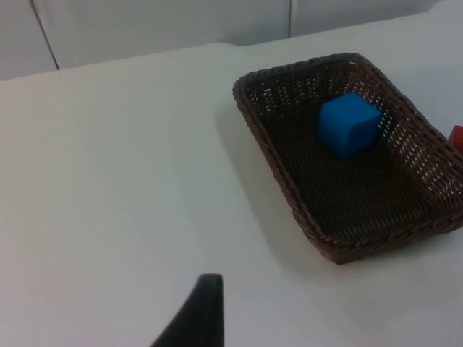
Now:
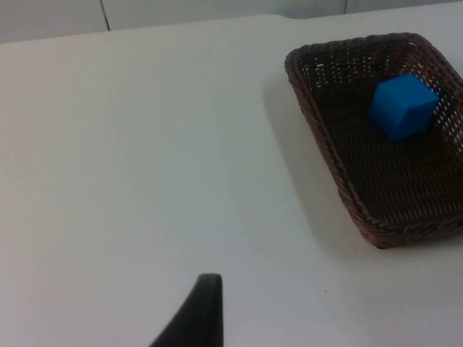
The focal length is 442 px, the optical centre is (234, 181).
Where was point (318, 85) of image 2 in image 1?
[268, 109]
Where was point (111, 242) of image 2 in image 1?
[70, 285]
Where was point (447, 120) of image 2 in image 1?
[391, 133]
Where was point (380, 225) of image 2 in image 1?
[334, 242]
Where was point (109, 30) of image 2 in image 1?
[58, 68]
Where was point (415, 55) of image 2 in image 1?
[356, 73]
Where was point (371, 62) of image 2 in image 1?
[315, 83]
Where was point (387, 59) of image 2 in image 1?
[330, 80]
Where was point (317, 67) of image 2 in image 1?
[264, 92]
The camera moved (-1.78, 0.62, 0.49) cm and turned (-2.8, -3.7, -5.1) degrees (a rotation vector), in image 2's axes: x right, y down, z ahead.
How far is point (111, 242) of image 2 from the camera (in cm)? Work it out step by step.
Match in image 1: (70, 285)
Lens distortion: small
With the camera's turn undone = (70, 285) rotated by (2.8, 3.7, 5.1) degrees = (96, 247)
Shift in x = 96 - 111 = -15 px
Pixels from centre = 96 - 234 = -138 px
Depth = (focal length * move right - pixels from centre * move ahead) / shift = (442 * (-1.78) - (-138) * 0.49) / (-15) = (-786.76 - (-67.62)) / (-15) = -719.14 / (-15) = 47.9 cm
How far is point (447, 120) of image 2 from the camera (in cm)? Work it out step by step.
Match in image 1: (391, 133)
Lens distortion: small
With the camera's turn undone = (391, 133) rotated by (2.8, 3.7, 5.1) degrees = (430, 125)
Shift in x = 430 - 447 = -17 px
Pixels from centre = 430 - 234 = 196 px
Depth = (focal length * move right - pixels from centre * move ahead) / shift = (442 * (-1.78) - 196 * 0.49) / (-17) = (-786.76 - 96.04) / (-17) = -882.8 / (-17) = 51.9 cm
